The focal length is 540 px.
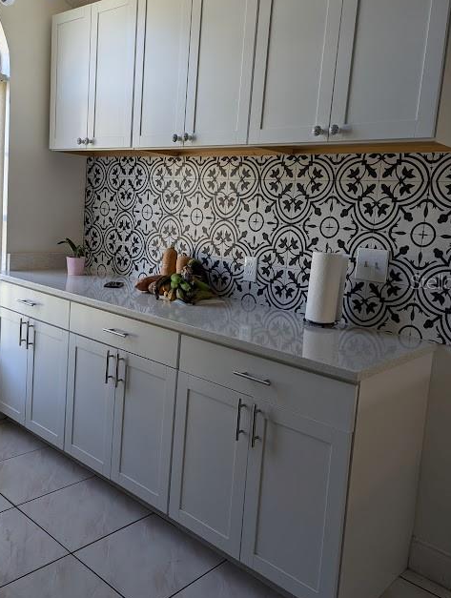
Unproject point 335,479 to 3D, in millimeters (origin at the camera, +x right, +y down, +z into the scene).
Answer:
(335, 551, 1687)

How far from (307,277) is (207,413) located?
2.47 feet

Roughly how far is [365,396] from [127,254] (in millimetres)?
1910

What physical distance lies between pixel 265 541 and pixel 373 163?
1.47 meters

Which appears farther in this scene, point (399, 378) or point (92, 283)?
point (92, 283)

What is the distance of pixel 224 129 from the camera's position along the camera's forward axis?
2256 mm

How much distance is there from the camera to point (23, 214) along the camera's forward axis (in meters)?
3.15

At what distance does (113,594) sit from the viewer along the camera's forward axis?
6.10ft

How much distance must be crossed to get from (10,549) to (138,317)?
986mm

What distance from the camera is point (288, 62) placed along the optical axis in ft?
6.66

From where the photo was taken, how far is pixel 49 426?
2.72 m

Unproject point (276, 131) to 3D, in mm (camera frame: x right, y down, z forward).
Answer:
(199, -649, 2081)

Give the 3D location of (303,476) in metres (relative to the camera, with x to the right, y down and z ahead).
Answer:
(0.25, 0.57, 1.76)

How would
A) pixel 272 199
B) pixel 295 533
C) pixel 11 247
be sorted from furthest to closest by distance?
pixel 11 247 → pixel 272 199 → pixel 295 533

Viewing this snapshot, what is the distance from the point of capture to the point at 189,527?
2107 millimetres

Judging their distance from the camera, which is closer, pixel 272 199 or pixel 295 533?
pixel 295 533

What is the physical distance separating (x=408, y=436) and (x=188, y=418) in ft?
2.65

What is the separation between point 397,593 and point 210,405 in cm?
96

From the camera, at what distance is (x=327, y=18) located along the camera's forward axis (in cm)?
192

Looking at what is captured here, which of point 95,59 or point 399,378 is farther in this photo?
point 95,59

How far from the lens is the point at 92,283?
2873 mm

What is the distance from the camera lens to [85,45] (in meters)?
2.86

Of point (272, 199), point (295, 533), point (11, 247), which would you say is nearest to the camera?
point (295, 533)
